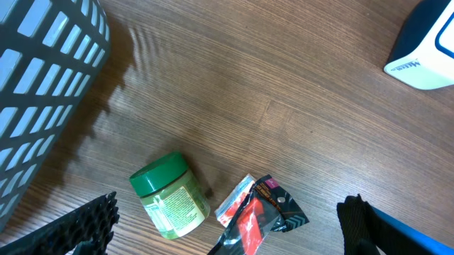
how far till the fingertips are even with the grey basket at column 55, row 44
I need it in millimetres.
96

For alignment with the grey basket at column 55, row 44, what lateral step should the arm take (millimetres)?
left by 118

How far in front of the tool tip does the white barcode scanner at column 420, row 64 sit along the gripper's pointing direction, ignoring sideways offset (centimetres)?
23.8

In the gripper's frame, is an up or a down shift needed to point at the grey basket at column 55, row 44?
up

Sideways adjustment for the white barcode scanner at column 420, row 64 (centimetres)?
right by 25.6

